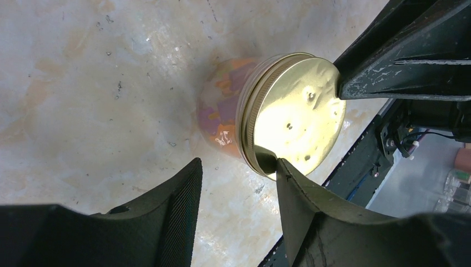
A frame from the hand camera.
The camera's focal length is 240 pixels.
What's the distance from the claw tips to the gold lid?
2 inches
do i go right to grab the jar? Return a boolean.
true
